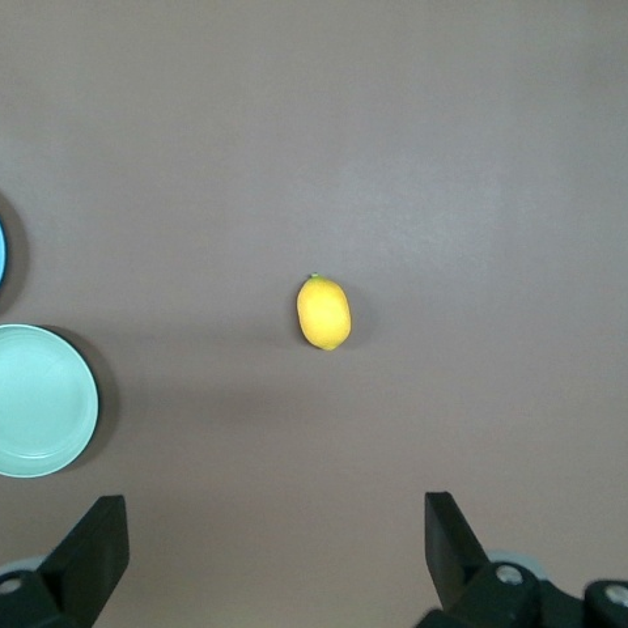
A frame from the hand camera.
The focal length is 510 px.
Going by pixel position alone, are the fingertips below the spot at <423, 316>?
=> yes
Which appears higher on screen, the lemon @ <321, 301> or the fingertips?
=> the lemon @ <321, 301>
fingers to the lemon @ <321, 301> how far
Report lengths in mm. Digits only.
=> 424
